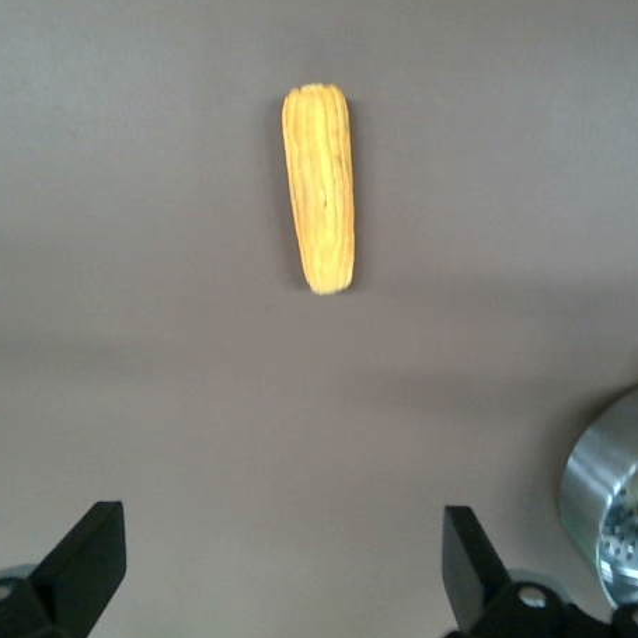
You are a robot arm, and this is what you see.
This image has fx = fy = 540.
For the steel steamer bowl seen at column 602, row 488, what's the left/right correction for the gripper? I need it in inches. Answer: Roughly 9.8 inches right.
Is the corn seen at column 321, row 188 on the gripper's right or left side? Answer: It's right for the corn seen at column 321, row 188.
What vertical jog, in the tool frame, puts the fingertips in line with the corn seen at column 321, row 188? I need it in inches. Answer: Move the gripper 5.1 inches up.
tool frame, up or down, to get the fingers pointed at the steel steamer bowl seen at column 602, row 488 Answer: You'd move down.
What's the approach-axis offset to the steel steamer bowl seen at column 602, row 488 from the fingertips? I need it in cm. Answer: 27.8 centimetres from the fingertips.
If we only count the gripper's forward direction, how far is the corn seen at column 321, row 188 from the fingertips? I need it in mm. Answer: The corn seen at column 321, row 188 is 258 millimetres ahead.
